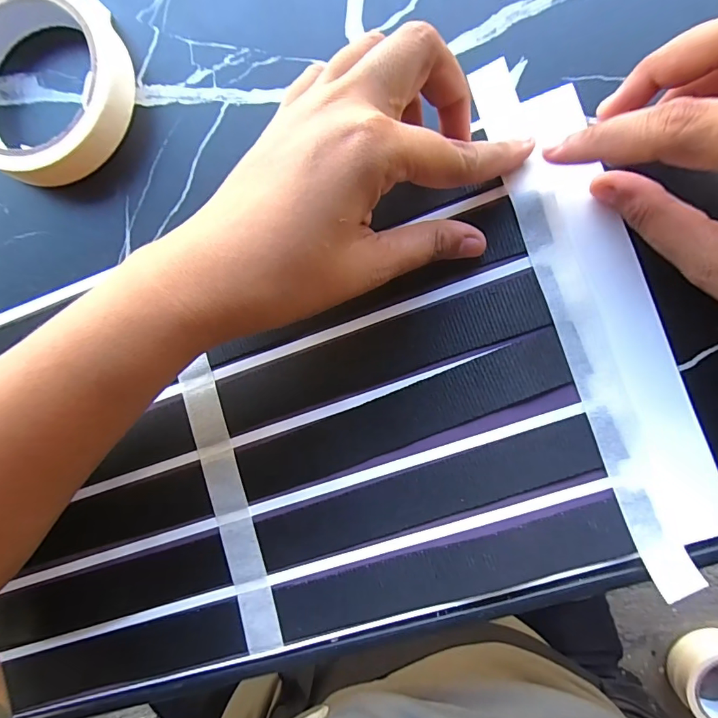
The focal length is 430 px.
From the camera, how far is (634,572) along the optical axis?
7.36 inches

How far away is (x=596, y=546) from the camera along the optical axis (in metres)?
0.192

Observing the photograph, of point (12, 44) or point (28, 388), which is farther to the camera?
point (12, 44)

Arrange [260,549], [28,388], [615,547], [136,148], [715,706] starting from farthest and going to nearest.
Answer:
1. [715,706]
2. [136,148]
3. [260,549]
4. [615,547]
5. [28,388]

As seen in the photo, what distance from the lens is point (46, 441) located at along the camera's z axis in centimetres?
15.8

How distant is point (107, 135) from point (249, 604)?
24.7 cm

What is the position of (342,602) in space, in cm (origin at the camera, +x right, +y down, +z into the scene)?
(-0.8, 11.9, 20.6)

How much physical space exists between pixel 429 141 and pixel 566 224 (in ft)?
0.266

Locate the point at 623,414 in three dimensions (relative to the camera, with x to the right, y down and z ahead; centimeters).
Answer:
(11.8, 2.5, 19.3)

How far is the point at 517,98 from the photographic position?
8.10 inches

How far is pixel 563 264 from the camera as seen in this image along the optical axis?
0.199 m

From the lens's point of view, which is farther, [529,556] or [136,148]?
[136,148]

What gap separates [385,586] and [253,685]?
0.698 ft

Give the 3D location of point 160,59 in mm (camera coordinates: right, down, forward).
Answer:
(-103, -155, 230)

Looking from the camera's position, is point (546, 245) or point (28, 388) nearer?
point (28, 388)

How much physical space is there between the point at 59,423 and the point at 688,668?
25.06 inches

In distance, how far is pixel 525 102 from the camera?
0.206 meters

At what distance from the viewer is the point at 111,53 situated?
0.721 feet

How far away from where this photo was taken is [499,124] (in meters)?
0.206

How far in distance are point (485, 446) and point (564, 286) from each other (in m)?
0.080

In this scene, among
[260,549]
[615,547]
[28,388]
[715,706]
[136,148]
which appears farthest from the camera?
[715,706]

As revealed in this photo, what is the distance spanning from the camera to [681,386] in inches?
7.55

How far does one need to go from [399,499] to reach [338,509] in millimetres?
30
